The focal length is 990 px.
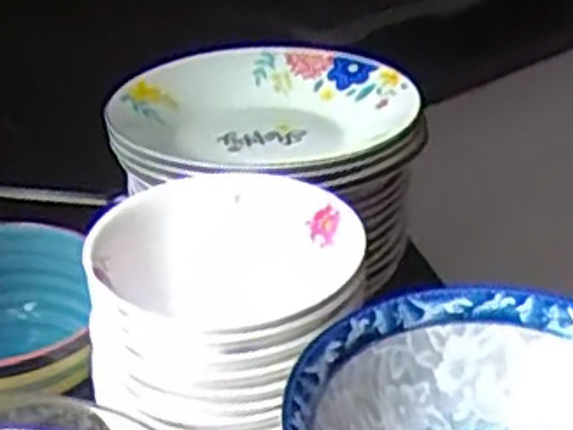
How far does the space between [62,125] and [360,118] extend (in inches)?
27.19

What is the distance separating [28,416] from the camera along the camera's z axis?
1.557 feet

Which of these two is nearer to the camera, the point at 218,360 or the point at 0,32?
the point at 218,360

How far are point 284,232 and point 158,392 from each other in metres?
0.115

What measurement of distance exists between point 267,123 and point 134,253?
193mm

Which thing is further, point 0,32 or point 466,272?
point 466,272

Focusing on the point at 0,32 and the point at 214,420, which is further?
the point at 0,32

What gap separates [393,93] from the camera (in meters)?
0.656

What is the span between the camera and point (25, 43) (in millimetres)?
1074

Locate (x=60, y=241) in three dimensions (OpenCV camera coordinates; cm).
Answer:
(-14.2, 1.7, 62.5)

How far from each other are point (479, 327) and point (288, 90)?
287 millimetres

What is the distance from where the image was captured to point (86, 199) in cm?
77.5

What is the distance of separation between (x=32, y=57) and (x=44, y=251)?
0.528 meters

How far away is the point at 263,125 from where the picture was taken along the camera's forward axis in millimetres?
661

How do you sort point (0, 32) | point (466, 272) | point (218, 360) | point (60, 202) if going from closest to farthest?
point (218, 360) < point (60, 202) < point (0, 32) < point (466, 272)

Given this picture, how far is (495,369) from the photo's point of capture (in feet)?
1.528

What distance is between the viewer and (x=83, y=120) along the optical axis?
4.163 ft

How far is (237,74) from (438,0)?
50.2 centimetres

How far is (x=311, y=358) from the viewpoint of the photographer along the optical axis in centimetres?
43.0

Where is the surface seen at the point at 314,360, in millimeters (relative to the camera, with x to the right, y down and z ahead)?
(12, 64, 431)

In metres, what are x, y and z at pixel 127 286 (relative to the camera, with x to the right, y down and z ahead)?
(-0.075, 0.034, 0.464)

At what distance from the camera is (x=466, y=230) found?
1308mm

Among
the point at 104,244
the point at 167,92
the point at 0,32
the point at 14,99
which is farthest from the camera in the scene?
the point at 14,99
